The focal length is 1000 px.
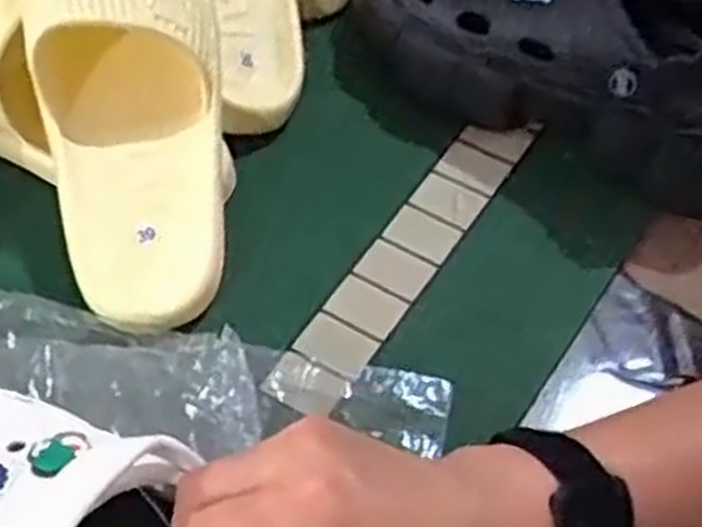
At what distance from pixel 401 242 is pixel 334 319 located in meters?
0.068

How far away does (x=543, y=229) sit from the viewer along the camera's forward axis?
0.591m

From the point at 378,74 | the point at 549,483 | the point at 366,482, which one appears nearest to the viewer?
the point at 366,482

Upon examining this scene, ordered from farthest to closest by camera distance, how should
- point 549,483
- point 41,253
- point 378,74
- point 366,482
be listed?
point 378,74 > point 41,253 > point 549,483 > point 366,482

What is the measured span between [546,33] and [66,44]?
259 millimetres

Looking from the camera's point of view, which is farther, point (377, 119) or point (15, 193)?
point (377, 119)

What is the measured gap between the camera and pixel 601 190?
0.610 m

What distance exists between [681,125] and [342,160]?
209 mm

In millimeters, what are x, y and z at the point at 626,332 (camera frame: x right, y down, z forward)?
(150, 39, 561)

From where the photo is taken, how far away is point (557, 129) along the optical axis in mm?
601

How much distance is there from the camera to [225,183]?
22.32 inches

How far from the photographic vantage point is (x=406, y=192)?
0.641m

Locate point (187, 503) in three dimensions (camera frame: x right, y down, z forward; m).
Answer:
(-0.059, 0.087, 0.349)

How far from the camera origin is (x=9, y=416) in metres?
0.415

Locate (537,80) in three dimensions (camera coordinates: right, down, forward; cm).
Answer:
(10.3, -10.0, 59.1)

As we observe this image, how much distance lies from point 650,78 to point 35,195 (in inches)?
13.52

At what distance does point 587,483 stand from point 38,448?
0.720 ft

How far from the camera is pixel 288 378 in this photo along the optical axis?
1.661 ft

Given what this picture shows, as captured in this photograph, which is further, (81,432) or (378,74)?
(378,74)

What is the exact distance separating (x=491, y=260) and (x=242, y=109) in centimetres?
17.1

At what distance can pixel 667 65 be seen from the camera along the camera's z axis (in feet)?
1.802

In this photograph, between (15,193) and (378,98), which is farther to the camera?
(378,98)

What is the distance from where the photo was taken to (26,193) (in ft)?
1.900
